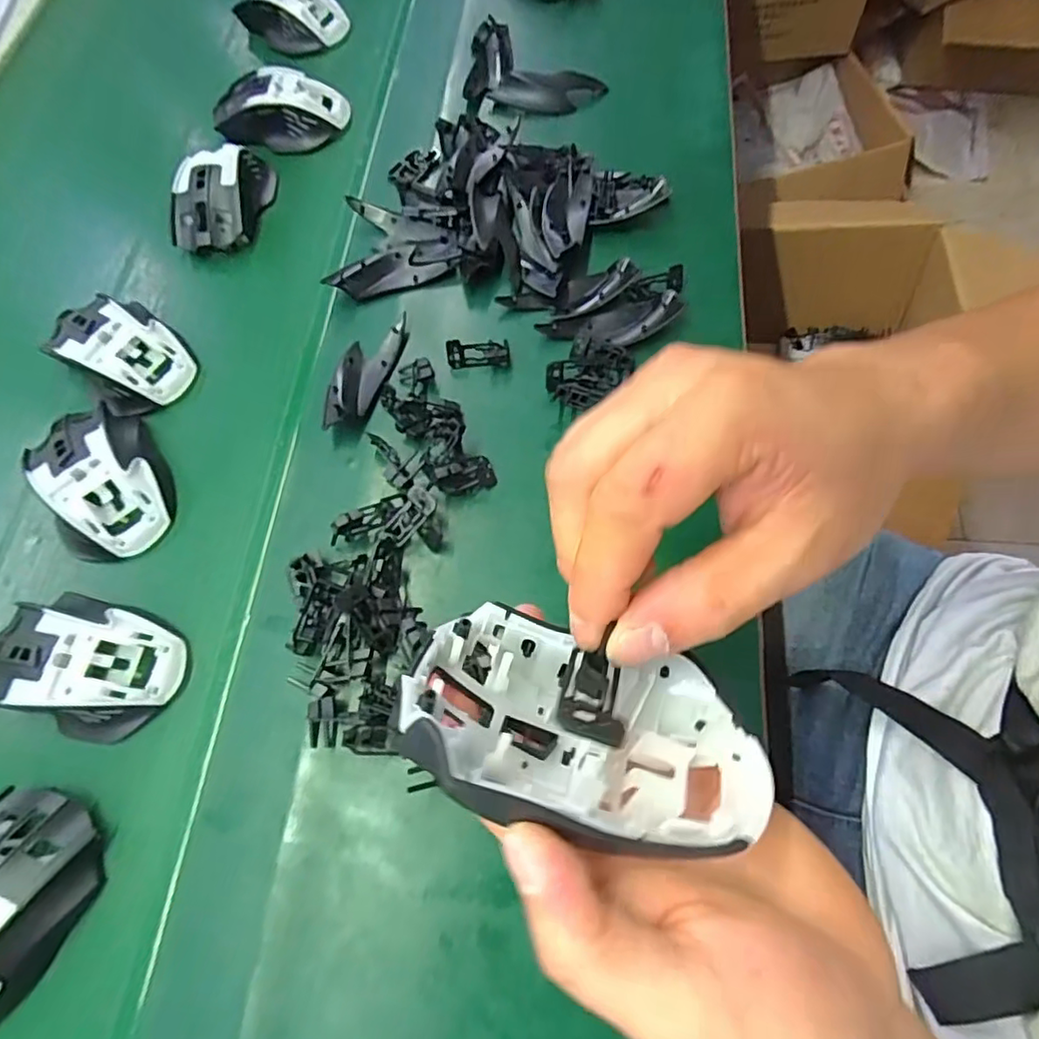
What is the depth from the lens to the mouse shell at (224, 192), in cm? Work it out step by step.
Edges: (224, 143), (224, 253)
True span across the view ~ 8.8 cm
Span in pixels = 253 - 143 = 110 px
Focal length ~ 610 px
Distance = focal length * true span / span in pixels = 610 * 8.8 / 110 = 48.8 cm
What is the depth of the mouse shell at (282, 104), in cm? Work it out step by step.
Edges: (220, 97), (348, 127)
True span across the view ~ 11.2 cm
Span in pixels = sqrt((348 - 220)**2 + (127 - 97)**2) = 131 px
Distance = focal length * true span / span in pixels = 610 * 11.2 / 131 = 52.2 cm
